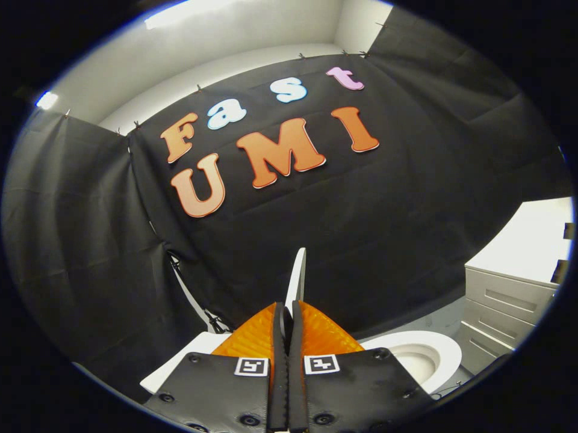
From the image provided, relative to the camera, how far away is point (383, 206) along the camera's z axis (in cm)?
90.3

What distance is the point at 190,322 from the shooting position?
2.947 feet

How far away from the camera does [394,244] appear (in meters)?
0.903

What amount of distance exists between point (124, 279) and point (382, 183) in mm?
1381

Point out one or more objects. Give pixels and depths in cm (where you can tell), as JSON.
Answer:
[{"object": "black cloth wall", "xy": [377, 229], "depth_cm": 91.0}, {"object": "toilet lid", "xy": [298, 274]}, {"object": "white room wall", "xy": [233, 49]}]

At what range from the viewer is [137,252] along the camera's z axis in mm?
832

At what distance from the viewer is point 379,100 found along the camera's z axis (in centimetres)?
88.7

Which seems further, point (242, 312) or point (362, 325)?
point (242, 312)

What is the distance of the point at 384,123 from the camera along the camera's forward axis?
35.01 inches

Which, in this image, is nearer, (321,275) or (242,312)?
(321,275)

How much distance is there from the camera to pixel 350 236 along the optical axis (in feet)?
3.037

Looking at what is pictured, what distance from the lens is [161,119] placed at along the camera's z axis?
1.054 m

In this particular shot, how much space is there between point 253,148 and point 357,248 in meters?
0.787

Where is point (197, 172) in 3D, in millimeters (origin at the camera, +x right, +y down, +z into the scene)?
(-524, -296, 1021)

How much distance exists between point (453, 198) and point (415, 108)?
66.8 centimetres

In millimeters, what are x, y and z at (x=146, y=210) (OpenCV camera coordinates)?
(-956, -55, 1071)

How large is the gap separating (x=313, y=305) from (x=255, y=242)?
51.2cm
